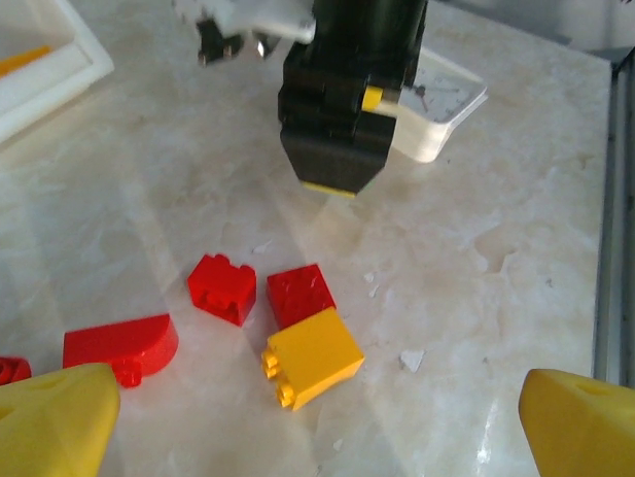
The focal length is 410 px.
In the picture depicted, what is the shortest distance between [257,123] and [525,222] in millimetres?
225

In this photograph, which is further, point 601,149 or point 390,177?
point 601,149

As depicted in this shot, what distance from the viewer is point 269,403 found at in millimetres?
210

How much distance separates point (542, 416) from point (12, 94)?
332 mm

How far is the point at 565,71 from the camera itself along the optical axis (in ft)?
1.466

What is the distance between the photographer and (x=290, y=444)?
20.0 centimetres

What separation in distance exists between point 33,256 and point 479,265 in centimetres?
28.5

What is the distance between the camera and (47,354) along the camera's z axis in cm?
21.0

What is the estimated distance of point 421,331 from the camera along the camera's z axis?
24.4 cm

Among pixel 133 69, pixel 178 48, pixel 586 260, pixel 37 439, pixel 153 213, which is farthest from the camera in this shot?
pixel 178 48

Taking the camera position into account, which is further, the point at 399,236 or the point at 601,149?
the point at 601,149

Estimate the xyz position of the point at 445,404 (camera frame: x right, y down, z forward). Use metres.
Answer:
(0.070, 0.091, 0.220)

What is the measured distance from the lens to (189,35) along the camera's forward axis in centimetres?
39.8

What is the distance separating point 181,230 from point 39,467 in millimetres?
205

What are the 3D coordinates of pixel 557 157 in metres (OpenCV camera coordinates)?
(0.212, -0.072, 0.357)

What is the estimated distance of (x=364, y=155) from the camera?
0.716 ft

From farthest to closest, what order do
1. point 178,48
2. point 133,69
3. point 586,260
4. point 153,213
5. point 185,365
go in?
point 178,48 > point 133,69 > point 586,260 > point 153,213 > point 185,365

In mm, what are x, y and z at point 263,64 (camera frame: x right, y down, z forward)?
(-51, -165, 384)

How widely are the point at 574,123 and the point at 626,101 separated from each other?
9.7 cm

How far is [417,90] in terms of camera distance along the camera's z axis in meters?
0.339

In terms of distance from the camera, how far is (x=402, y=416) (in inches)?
8.43

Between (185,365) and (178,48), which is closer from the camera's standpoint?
(185,365)

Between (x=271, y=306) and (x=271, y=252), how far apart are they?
0.038m
